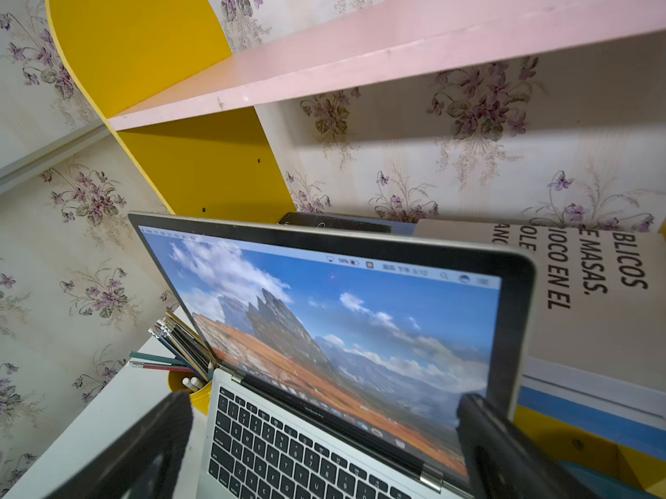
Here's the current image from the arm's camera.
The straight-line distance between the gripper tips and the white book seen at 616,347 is 0.249 m.
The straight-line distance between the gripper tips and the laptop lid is 0.073 m.
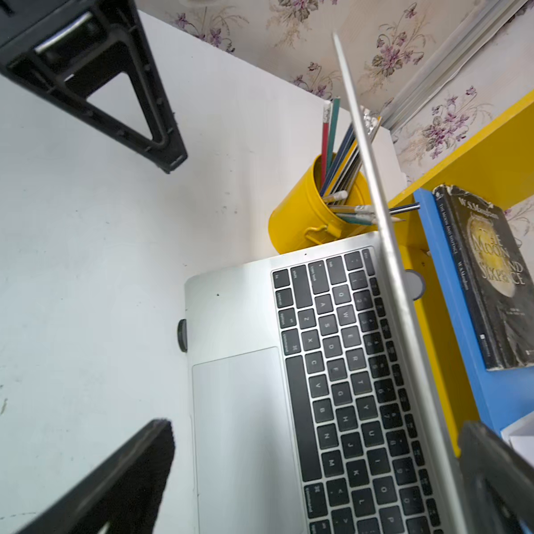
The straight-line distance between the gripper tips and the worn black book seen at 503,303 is 0.353 m.
